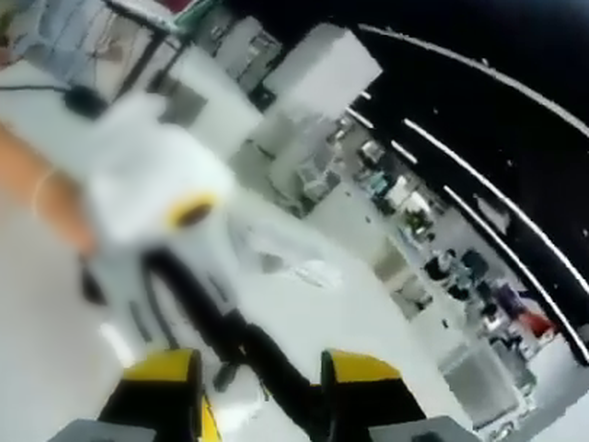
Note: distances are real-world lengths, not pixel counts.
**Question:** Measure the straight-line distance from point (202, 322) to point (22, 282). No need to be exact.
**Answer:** 15 cm

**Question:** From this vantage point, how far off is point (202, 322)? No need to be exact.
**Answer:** 20 cm

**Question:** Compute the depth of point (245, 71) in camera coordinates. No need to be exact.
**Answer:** 498 cm

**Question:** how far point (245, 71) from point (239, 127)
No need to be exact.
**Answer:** 359 cm

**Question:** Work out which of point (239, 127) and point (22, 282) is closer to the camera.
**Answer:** Point (22, 282)

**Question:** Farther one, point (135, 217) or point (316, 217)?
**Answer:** Point (316, 217)

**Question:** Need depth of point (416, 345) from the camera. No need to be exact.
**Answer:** 84 cm

